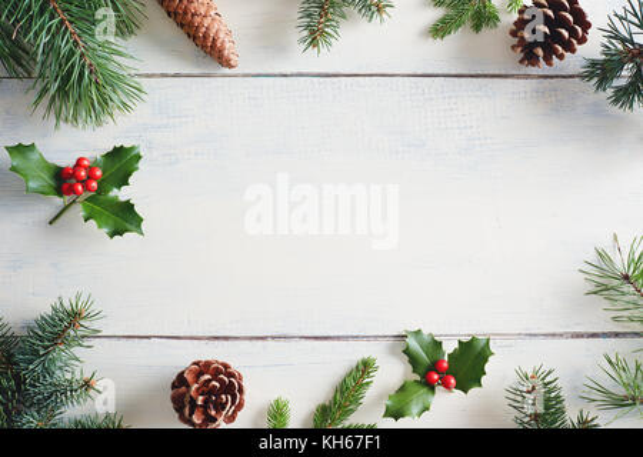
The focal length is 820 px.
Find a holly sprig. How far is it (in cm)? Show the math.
Position in the image: (87, 202)
Endpoints: (9, 156), (142, 217)
Apparent size = sqrt((142 - 9)^2 + (217 - 156)^2) = 146 px
Actual size: about 10.8 cm
Distance from the camera = focal length * actual size / apparent size = 820 * 10.8 / 146 = 60.7 cm
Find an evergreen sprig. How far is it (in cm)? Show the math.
Position in the image: (542, 402)
Endpoints: (513, 384), (595, 427)
Apparent size = sqrt((595 - 513)^2 + (427 - 384)^2) = 93 px
Actual size: about 6.9 cm
Distance from the camera = focal length * actual size / apparent size = 820 * 6.9 / 93 = 60.8 cm
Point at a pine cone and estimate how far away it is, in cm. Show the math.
Position in the image: (207, 394)
Endpoints: (172, 404), (242, 384)
Apparent size = sqrt((242 - 172)^2 + (404 - 384)^2) = 73 px
Actual size: about 5.2 cm
Distance from the camera = focal length * actual size / apparent size = 820 * 5.2 / 73 = 58.4 cm
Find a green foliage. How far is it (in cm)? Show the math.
Position in the image: (426, 360)
Endpoints: (386, 404), (487, 339)
Apparent size = sqrt((487 - 386)^2 + (404 - 339)^2) = 120 px
Actual size: about 9.0 cm
Distance from the camera = focal length * actual size / apparent size = 820 * 9.0 / 120 = 61.5 cm
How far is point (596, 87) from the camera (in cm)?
62.1
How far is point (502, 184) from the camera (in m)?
0.628
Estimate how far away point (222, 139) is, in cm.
62.3
